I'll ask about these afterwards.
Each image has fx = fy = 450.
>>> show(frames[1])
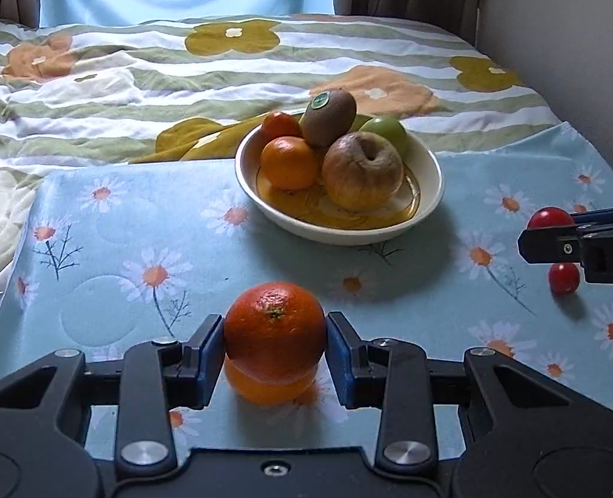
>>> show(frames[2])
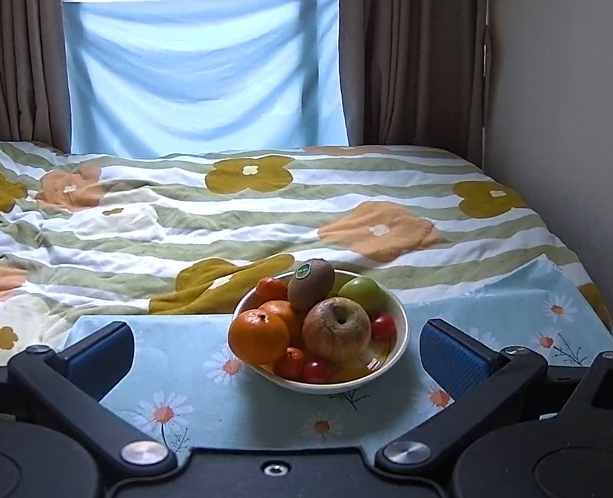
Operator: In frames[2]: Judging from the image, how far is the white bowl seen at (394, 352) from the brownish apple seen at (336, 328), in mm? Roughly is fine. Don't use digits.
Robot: seventy-three millimetres
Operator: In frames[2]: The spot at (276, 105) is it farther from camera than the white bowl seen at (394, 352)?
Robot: yep
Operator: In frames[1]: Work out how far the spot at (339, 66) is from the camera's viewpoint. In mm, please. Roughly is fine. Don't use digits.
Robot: one thousand thirty-three millimetres
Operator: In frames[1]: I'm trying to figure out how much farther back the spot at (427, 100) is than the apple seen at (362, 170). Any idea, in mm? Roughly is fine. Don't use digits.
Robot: five hundred sixty-seven millimetres
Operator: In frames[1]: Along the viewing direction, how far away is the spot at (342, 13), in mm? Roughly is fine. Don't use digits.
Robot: one thousand four hundred eighty millimetres
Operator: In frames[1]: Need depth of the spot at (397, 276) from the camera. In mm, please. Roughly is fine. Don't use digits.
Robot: three hundred sixty-four millimetres
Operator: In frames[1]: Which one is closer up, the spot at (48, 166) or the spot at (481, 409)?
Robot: the spot at (481, 409)
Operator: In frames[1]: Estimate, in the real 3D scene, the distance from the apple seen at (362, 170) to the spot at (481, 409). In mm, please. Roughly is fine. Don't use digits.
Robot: two hundred ninety-six millimetres
